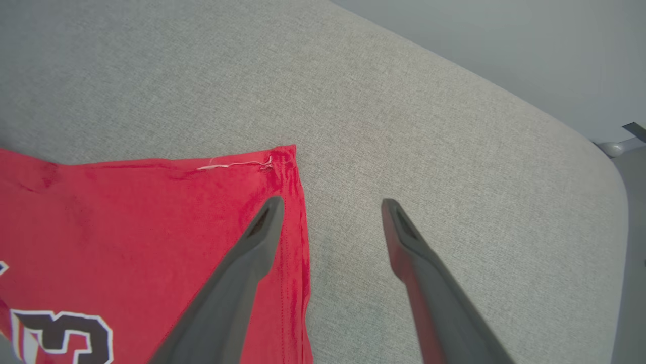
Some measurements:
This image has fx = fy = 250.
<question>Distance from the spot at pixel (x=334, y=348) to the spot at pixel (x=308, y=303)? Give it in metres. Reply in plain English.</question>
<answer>Close to 0.044 m.</answer>
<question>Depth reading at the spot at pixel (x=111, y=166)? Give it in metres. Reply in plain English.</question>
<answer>The depth is 0.215 m.</answer>
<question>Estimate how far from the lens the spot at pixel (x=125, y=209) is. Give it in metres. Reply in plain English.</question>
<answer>It's about 0.206 m away.</answer>
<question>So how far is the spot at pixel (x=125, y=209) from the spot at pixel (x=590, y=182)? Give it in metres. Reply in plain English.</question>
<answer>~0.503 m</answer>
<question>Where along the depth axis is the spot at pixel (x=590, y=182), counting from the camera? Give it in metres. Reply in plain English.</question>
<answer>About 0.288 m from the camera.</answer>
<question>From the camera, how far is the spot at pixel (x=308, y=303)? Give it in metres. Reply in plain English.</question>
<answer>Maybe 0.210 m.</answer>
